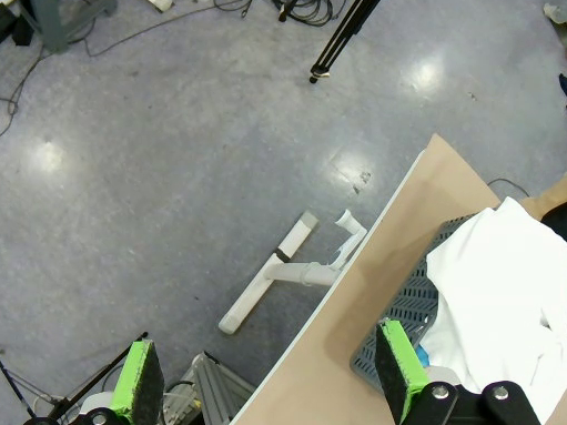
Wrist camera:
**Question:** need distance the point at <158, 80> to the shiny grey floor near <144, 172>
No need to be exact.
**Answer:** 0.4 meters

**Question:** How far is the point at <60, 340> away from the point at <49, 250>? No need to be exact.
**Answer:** 0.3 meters

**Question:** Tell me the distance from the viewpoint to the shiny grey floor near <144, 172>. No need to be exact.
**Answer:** 1.3 meters

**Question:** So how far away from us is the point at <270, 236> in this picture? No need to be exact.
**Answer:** 1.4 meters

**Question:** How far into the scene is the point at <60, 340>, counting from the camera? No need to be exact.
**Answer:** 1.2 meters

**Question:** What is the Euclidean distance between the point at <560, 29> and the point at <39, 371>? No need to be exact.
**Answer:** 3.6 meters

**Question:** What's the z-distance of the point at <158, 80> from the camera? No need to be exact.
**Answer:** 1.4 meters

